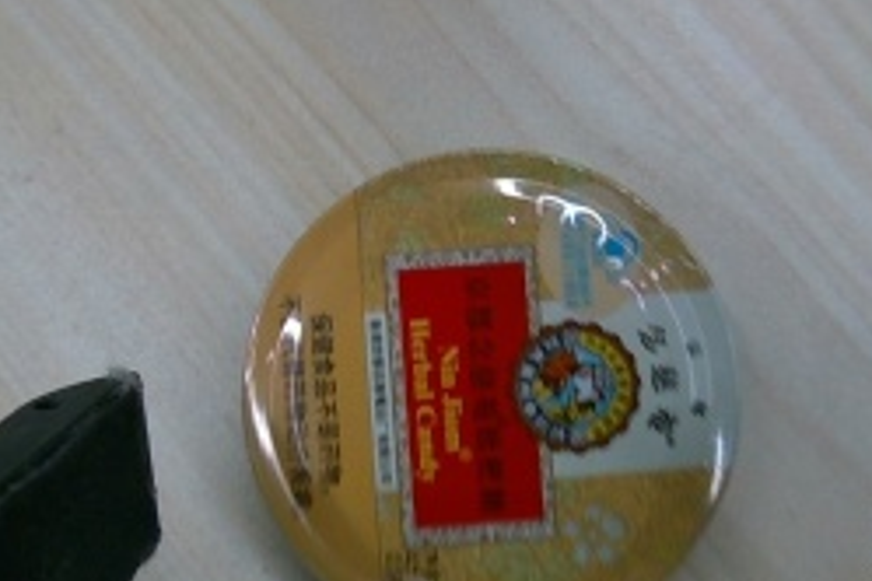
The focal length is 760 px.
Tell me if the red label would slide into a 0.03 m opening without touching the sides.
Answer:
yes
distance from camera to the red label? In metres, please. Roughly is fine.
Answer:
It's 0.11 m away.
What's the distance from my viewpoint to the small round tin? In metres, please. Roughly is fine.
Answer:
Estimated at 0.10 m.
